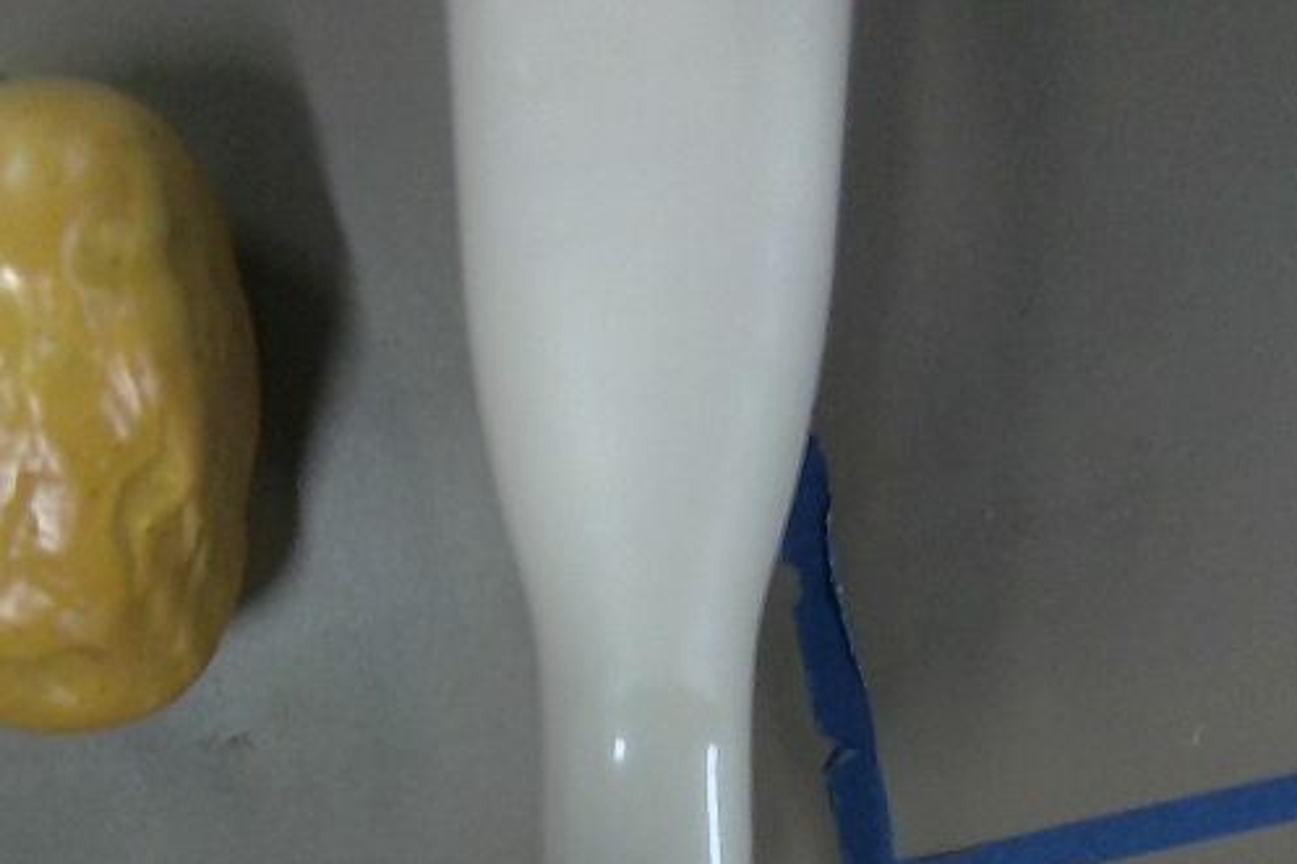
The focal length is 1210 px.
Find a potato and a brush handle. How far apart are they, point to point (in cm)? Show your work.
Potato: at (24, 400), depth ≈ 15.4 cm
Brush handle: at (648, 520), depth ≈ 12.5 cm
Offset in the image plane ≈ 8.0 cm
Depth offset = 15.4 - 12.5 = 2.9 cm
Total distance = √(offset in the image plane² + depth offset²) = √(8.0² + 2.9²) = 8.5 cm
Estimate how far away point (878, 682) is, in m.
0.216
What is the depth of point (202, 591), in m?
0.174
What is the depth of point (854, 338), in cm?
19.8
